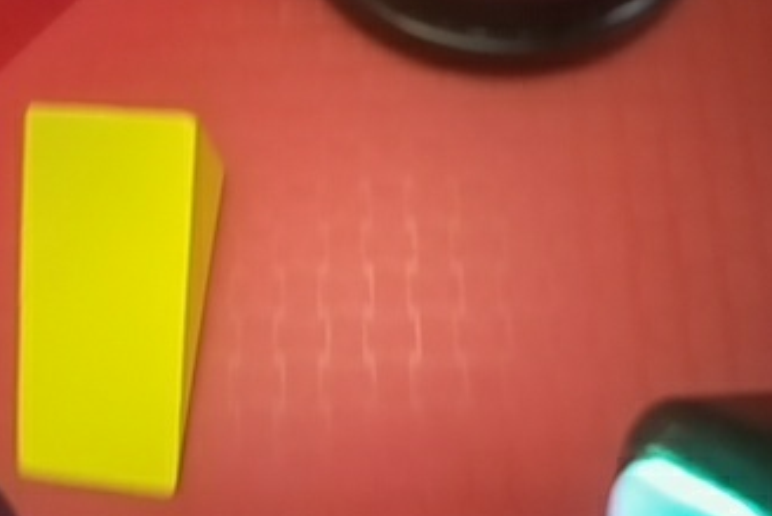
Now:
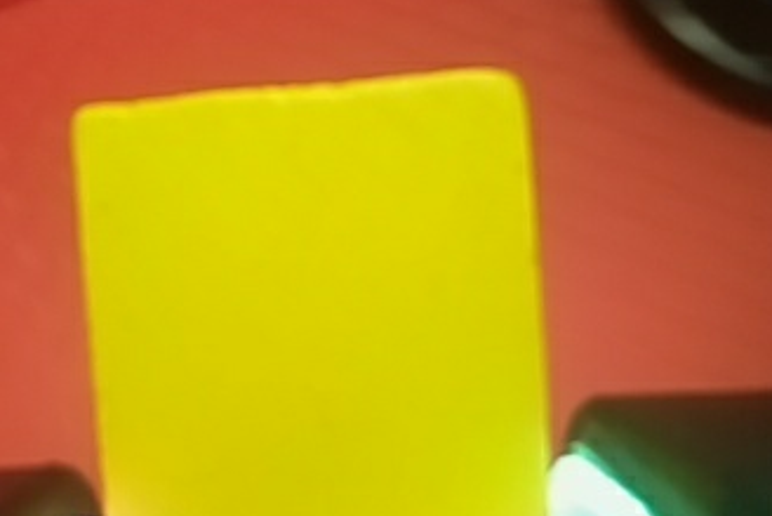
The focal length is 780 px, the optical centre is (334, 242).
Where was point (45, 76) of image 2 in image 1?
out of view
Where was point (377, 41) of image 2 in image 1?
hidden
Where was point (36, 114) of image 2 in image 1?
out of view
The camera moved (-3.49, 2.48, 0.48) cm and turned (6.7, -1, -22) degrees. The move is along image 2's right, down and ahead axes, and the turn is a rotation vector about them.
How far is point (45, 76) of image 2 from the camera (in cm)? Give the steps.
Match in image 1: out of view, so can't triangulate
Depth: about 14.7 cm
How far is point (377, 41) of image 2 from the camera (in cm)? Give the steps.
Match in image 1: hidden, so can't triangulate
Depth: about 15.2 cm
